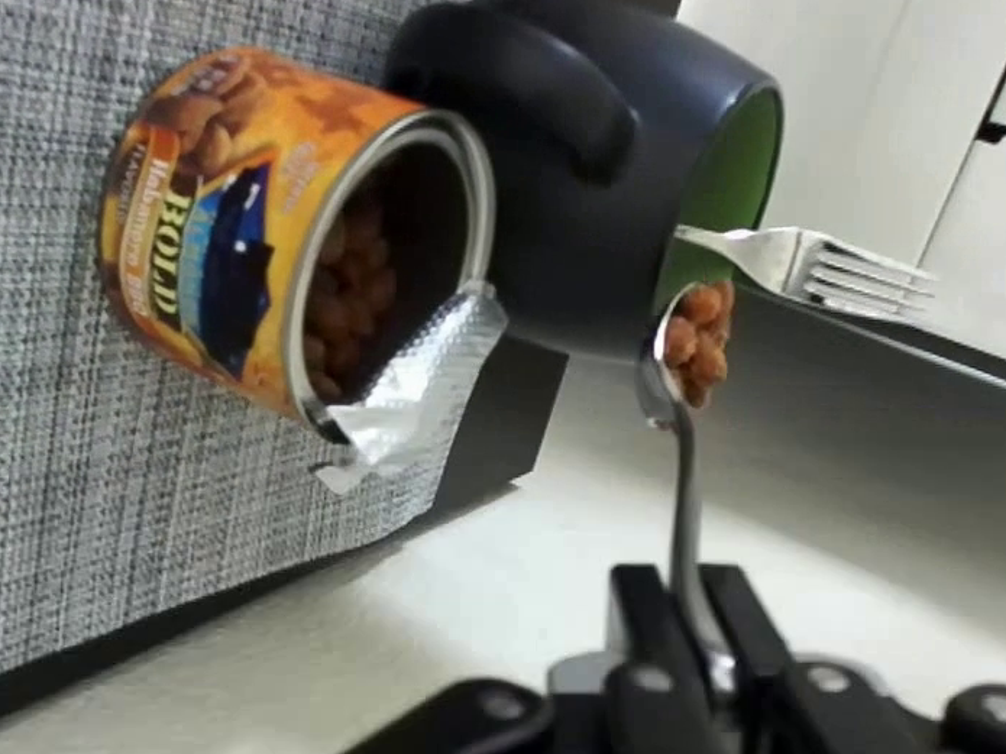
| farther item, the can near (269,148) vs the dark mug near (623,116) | The dark mug |
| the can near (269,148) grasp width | 8.3cm |
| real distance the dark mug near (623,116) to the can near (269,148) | 9.2cm |
